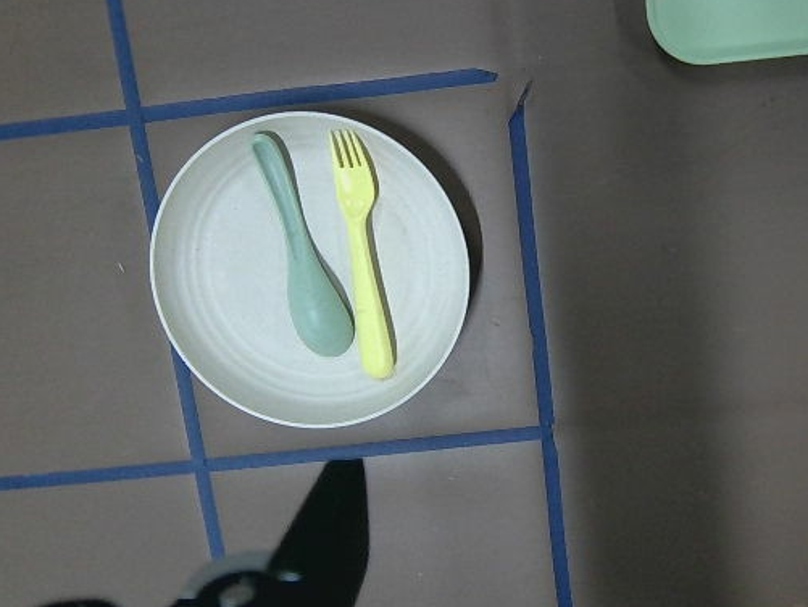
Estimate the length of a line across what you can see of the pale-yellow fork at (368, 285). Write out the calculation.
True size ≈ 16.1 cm
Edge pixels: (349, 130), (381, 379)
Size in pixels = √((381 − 349)² + (379 − 130)²) = 251 px
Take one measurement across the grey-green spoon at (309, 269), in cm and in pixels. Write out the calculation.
True size ≈ 14.7 cm
Edge pixels: (276, 135), (331, 355)
Size in pixels = √((331 − 276)² + (355 − 135)²) = 227 px
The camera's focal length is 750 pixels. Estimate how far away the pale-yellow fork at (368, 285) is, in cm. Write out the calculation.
Distance from the camera = focal length × true size ÷ size in pixels = 750 × 16.1 ÷ 251 = 48.1 cm
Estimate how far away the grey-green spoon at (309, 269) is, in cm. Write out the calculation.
Distance from the camera = focal length × true size ÷ size in pixels = 750 × 14.7 ÷ 227 = 48.6 cm
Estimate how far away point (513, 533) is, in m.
0.51
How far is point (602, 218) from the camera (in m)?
0.48
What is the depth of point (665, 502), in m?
0.51
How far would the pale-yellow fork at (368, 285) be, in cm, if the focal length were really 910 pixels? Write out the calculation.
Distance from the camera = focal length × true size ÷ size in pixels = 910 × 16.1 ÷ 251 = 58.4 cm
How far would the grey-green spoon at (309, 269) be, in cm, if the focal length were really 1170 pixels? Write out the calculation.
Distance from the camera = focal length × true size ÷ size in pixels = 1170 × 14.7 ÷ 227 = 75.8 cm
